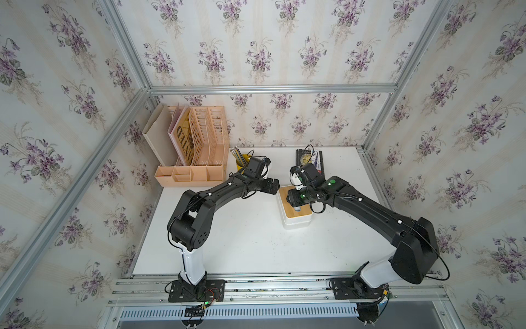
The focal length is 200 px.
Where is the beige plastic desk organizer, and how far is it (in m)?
(201, 133), 1.170 m
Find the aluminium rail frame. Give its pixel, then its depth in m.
(414, 301), 0.763 m
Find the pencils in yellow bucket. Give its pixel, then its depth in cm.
(237, 155), 98.8 cm
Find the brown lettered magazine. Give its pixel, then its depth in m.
(182, 130), 0.954 m
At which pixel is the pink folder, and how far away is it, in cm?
(179, 111), 103.7 cm
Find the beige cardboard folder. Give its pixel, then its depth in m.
(156, 128), 0.888 m
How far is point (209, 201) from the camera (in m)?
0.52
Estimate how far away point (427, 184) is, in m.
0.84
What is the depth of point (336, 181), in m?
0.59
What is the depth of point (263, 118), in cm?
112.5
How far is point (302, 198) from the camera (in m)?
0.71
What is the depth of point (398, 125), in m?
1.00
